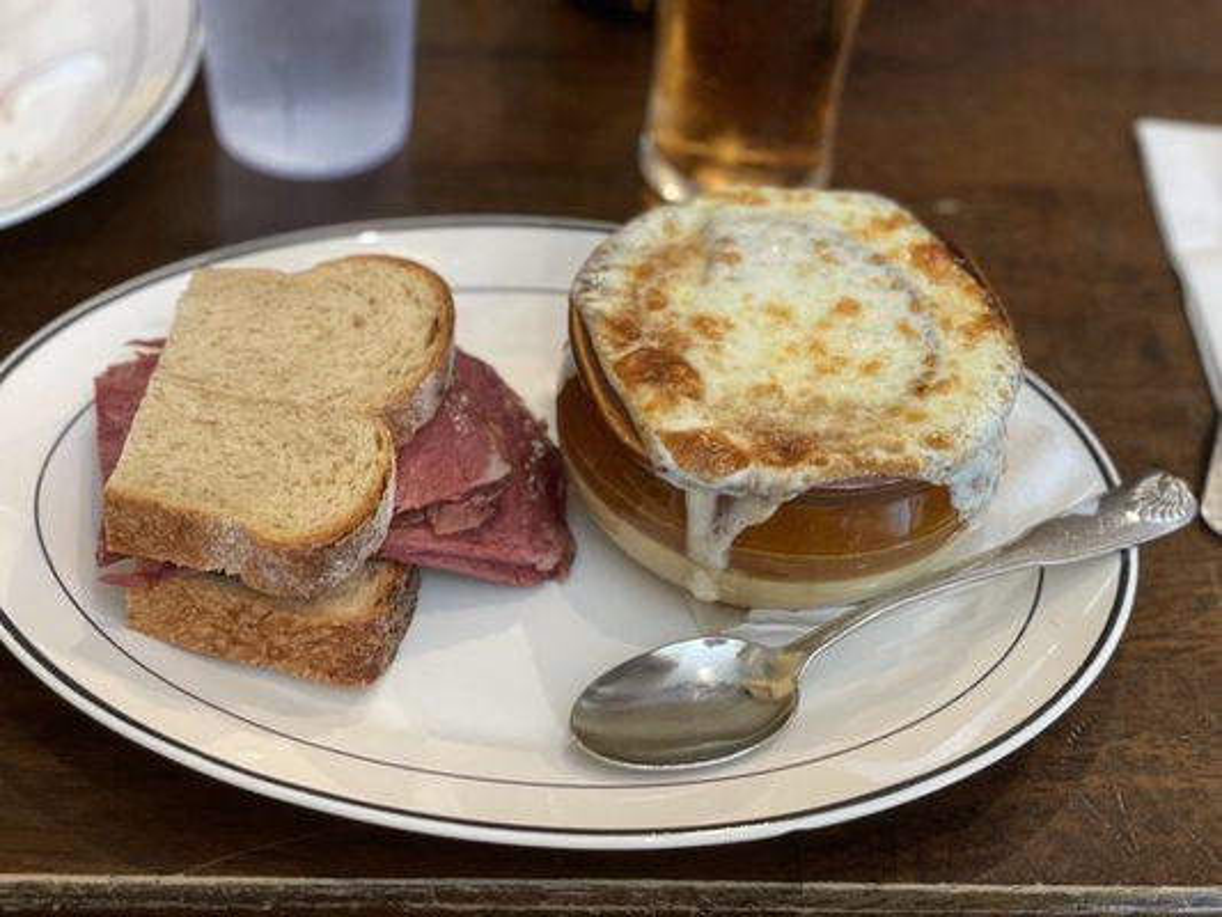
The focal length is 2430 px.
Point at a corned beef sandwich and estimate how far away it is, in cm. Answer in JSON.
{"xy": [317, 468], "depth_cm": 66.7}
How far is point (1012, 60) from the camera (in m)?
0.967
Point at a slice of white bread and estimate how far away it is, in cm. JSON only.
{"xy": [283, 422], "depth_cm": 67.8}
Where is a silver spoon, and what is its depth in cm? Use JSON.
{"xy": [766, 679], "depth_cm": 65.8}
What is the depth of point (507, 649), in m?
0.677
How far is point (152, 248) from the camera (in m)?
0.813
